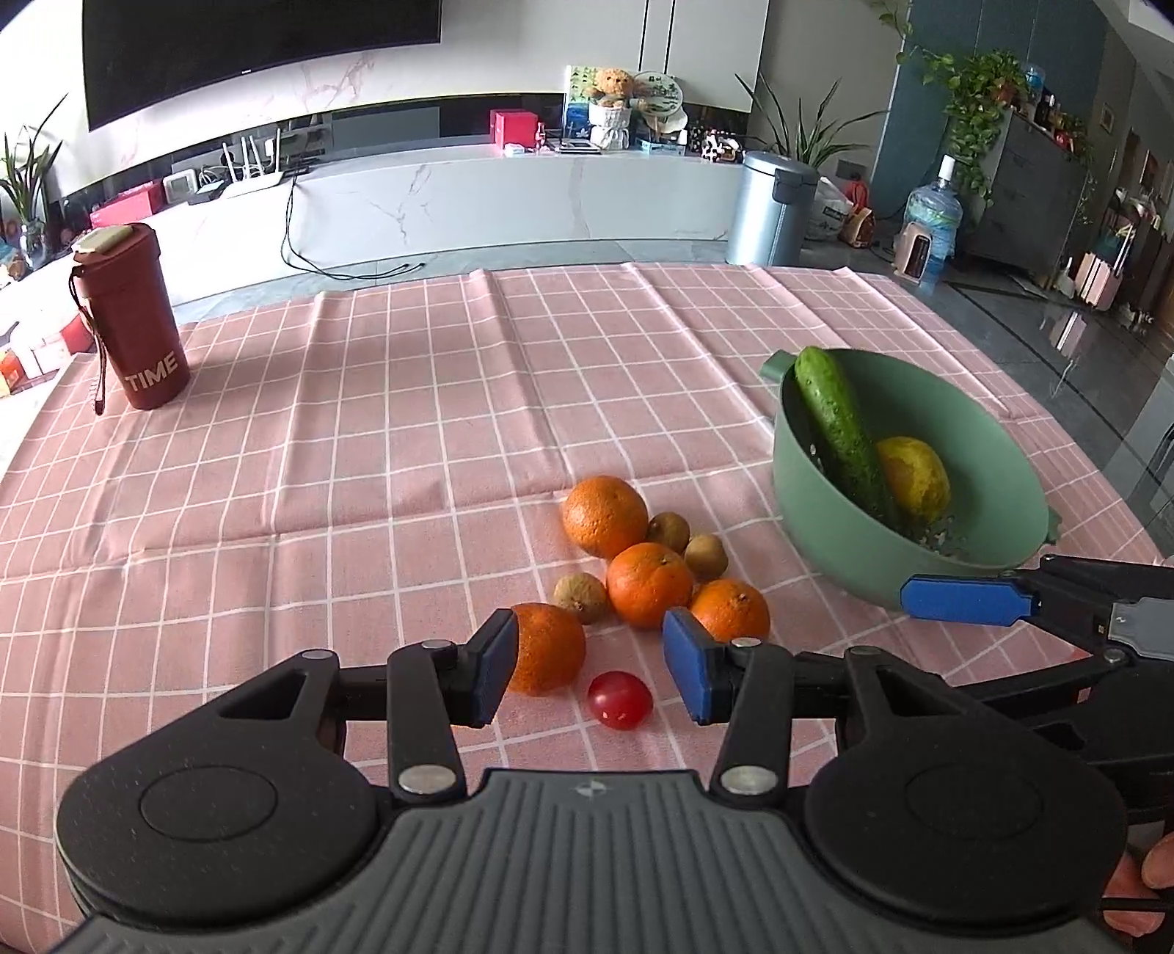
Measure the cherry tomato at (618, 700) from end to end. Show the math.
True size ≈ 2.7 cm
Endpoints: (598, 721), (640, 678)
Size in the image = √((640 - 598)² + (721 - 678)²) = 60 px
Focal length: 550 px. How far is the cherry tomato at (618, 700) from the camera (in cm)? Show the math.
Distance = focal length · true size / size in the image = 550 · 2.7 / 60 = 24.8 cm
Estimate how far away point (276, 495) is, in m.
0.313
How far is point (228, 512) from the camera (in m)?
0.298
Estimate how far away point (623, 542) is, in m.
0.285
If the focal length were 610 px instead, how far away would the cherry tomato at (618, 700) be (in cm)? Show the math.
Distance = focal length · true size / size in the image = 610 · 2.7 / 60 = 27.4 cm
